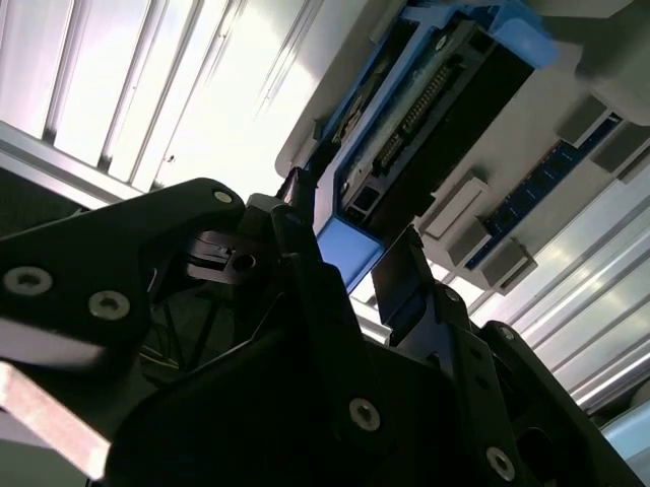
<question>Which lies at the greater depth: the spot at pixel column 478, row 95 or the spot at pixel column 149, row 126?
a) the spot at pixel column 478, row 95
b) the spot at pixel column 149, row 126</question>
<answer>b)</answer>
<question>Depth to the spot at pixel column 105, row 259, please.
a) 2.8 in
b) 0.8 in
c) 1.5 in</question>
<answer>a)</answer>
<question>Distance of the spot at pixel column 459, row 369 from camera < 2.6 in?
a) Yes
b) No</question>
<answer>b)</answer>
<question>Please verify whether the lens is less than 6.5 in from the spot at pixel column 74, row 57.
a) No
b) Yes</question>
<answer>a)</answer>
<question>Say the depth of the spot at pixel column 170, row 46.
a) 5.2 in
b) 9.9 in
c) 2.7 in</question>
<answer>b)</answer>
<question>What's the z-distance of the spot at pixel column 78, row 180 from the camera?
a) 3.6 in
b) 6.5 in
c) 11.9 in
d) 2.0 in</question>
<answer>c)</answer>
